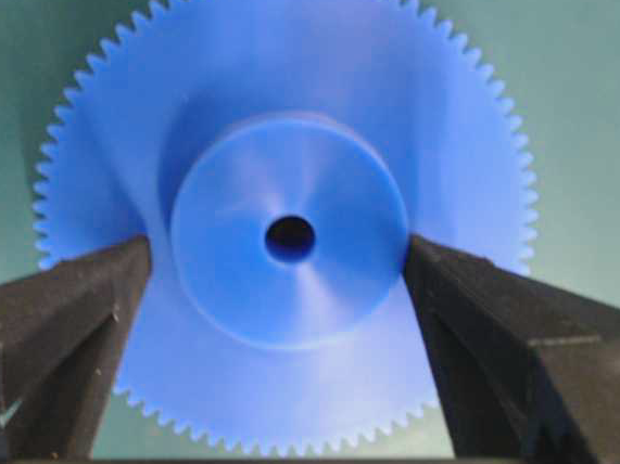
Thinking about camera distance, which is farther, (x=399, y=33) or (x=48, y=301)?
(x=399, y=33)

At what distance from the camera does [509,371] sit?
0.316 ft

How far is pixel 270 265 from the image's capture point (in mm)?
152

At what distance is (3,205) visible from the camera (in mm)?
166

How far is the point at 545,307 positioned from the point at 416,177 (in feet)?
0.177

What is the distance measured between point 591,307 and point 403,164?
0.057 metres

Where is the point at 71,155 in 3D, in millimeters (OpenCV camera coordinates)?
(-57, -18, 162)

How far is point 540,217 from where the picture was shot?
0.568 ft

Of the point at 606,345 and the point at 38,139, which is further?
the point at 38,139

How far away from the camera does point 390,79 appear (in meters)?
0.145

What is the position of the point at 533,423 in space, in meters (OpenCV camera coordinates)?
(0.028, 0.024, 0.088)

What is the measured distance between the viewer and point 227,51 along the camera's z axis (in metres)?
0.141

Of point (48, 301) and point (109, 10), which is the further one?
point (109, 10)

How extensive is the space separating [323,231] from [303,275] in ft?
0.035

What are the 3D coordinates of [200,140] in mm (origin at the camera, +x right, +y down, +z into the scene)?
(-25, -21, 156)

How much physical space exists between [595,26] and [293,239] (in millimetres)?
86

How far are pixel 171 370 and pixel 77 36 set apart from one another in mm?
80

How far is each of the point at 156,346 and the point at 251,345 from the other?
2.4 centimetres

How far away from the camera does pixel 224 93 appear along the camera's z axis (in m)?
0.151

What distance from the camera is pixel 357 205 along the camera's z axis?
0.474 feet

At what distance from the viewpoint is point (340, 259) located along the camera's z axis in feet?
0.484
